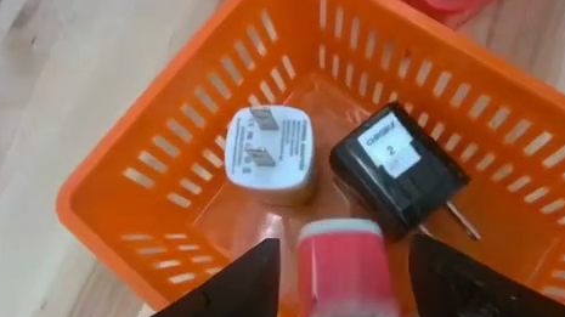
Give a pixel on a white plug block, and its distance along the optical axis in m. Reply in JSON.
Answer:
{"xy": [269, 149], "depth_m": 0.139}

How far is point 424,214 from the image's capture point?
126mm

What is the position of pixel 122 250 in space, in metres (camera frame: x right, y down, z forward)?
(-0.049, 0.028, 0.123)

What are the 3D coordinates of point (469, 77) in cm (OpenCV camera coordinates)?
(5.9, -2.6, 12.1)

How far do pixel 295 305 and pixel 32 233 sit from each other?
128mm

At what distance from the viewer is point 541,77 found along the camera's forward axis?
0.166 m

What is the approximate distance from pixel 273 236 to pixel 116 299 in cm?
7.5

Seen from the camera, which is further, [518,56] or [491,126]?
[518,56]

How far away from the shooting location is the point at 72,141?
200mm

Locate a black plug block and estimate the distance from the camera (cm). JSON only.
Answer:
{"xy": [396, 174], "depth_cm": 13.1}

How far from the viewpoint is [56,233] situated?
0.613 ft

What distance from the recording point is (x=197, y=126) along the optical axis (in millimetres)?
146

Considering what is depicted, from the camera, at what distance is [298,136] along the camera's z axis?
140 millimetres

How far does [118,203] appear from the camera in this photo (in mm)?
136

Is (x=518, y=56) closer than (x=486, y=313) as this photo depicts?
No

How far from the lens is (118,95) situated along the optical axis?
202mm

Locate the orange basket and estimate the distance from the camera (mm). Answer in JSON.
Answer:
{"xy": [165, 143], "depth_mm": 139}

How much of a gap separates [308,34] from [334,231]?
3.33 inches

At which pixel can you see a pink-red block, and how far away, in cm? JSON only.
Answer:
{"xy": [342, 283], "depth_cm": 11.0}

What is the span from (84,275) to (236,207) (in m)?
0.075

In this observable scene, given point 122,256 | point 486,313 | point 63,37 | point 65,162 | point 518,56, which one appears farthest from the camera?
point 63,37
